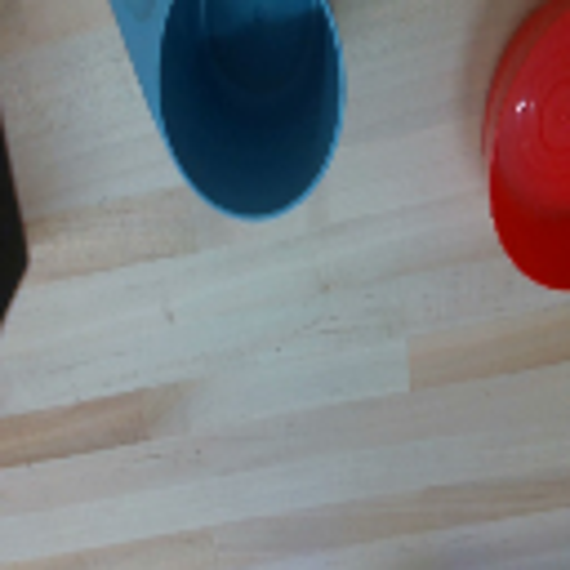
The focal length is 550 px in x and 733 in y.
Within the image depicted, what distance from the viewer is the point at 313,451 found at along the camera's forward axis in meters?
0.429

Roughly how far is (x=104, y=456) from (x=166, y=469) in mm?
48

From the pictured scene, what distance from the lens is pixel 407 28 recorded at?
0.313 meters

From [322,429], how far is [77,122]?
0.236 metres

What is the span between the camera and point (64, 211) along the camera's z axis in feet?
1.159

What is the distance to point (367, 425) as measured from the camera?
1.374ft

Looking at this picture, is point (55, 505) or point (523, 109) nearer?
point (523, 109)

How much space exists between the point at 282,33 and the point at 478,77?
0.116 metres

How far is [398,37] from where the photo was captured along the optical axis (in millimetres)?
315

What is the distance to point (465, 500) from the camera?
448 mm

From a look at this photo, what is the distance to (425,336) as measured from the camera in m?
0.390

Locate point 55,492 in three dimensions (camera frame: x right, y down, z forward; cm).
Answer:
(-18.3, 12.5, 44.3)

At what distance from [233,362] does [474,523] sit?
0.227 metres

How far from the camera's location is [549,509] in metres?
0.451

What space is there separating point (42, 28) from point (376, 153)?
7.88 inches

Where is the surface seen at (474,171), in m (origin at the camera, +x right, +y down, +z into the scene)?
(0.117, -0.052, 0.345)

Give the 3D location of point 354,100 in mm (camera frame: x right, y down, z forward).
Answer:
(41, -82, 328)

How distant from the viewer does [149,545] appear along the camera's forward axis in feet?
1.527

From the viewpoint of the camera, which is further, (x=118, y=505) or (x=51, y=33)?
(x=118, y=505)

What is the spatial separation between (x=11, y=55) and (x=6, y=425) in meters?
0.211
